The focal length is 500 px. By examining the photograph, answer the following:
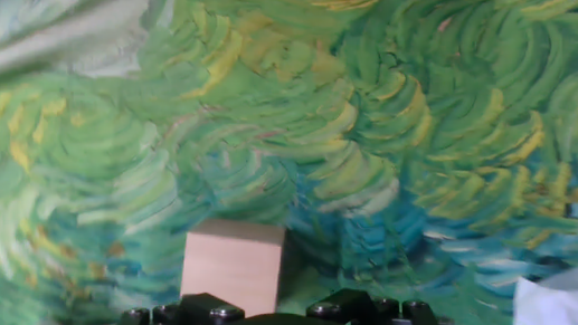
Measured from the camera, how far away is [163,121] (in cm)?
36.9

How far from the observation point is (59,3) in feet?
1.199

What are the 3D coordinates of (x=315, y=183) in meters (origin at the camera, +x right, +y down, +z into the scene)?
(0.020, 0.015, 0.368)

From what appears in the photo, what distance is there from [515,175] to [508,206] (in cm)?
2.2

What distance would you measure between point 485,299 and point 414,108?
14.6 cm

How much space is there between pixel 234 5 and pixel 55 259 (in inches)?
9.07

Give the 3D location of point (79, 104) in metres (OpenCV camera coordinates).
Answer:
(-0.154, -0.043, 0.372)

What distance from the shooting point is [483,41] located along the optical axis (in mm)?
357

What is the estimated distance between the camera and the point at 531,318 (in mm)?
336

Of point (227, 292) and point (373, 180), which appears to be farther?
point (373, 180)

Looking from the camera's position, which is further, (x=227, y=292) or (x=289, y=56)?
(x=289, y=56)

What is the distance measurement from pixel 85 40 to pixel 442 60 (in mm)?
258

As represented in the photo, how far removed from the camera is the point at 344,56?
36.2 centimetres

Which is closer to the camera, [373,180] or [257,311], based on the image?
[257,311]

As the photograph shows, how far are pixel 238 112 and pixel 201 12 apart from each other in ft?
0.250

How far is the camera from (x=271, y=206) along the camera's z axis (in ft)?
1.212

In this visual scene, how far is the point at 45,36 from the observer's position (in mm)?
367

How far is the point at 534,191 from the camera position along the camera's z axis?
1.184ft

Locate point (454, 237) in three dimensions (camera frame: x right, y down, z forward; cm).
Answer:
(11.9, 5.4, 36.5)

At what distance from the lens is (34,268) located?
1.244 feet

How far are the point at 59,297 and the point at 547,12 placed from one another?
40.8 cm
